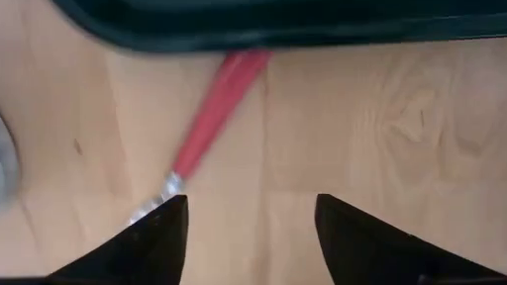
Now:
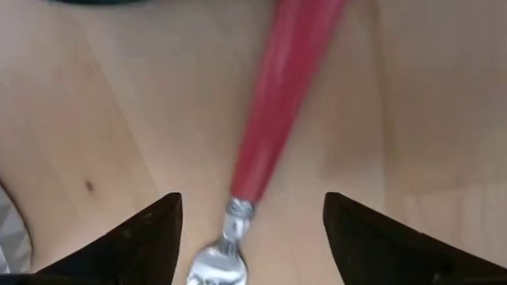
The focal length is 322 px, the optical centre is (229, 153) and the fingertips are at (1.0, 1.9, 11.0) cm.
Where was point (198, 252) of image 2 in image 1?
[141, 203]
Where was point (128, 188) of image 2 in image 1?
[104, 154]
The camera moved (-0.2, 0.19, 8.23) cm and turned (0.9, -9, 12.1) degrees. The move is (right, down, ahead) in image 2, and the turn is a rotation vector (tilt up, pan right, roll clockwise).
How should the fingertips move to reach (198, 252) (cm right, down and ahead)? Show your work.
Match in image 1: (141, 203)
Lens distortion: small
Without the rotation = (141, 203) rotated by (-0.9, 9, -12.1) degrees = (206, 218)
Disparity in y = 218 − 252 = -34 px
Pixels from centre = 218 − 153 = 65 px
Depth = (focal length × move down − pixels from centre × move ahead) ÷ disparity = (322 × 0.19 − 65 × 8.23) ÷ (-34) = (61.18 − 534.95) ÷ (-34) = -473.77 ÷ (-34) = 13.9 cm
Right of the camera = (x − centre x) × depth ÷ focal length = (198 − 229) × 13.9 ÷ 322 = -1.3 cm
Down from the camera = (y − centre y) × depth ÷ focal length = (252 − 153) × 13.9 ÷ 322 = 4.3 cm
Offset = (right, down, depth) − fingertips = (-1.3, 4.3, 13.9) − (1.0, 1.9, 11.0) = (-2.3, 2.4, 2.9) cm
Between the fingers? no
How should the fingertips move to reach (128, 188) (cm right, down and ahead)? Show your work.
Match in image 1: (104, 154)
Lens distortion: small
Without the rotation = (104, 154) rotated by (-0.9, 9, -12.1) degrees = (162, 179)
Disparity in x = 162 − 128 = 34 px
Pixels from centre = 162 − 229 = -67 px
Depth = (focal length × move right − pixels from centre × move ahead) ÷ disparity = (322 × (-0.2) − (-67) × 8.23) ÷ 34 = (-64.4 − (-551.41)) ÷ 34 = 487.01 ÷ 34 = 14.3 cm
Right of the camera = (x − centre x) × depth ÷ focal length = (128 − 229) × 14.3 ÷ 322 = -4.5 cm
Down from the camera = (y − centre y) × depth ÷ focal length = (188 − 153) × 14.3 ÷ 322 = 1.6 cm
Offset = (right, down, depth) − fingertips = (-4.5, 1.6, 14.3) − (1.0, 1.9, 11.0) = (-5.5, -0.3, 3.3) cm
Between the fingers? no
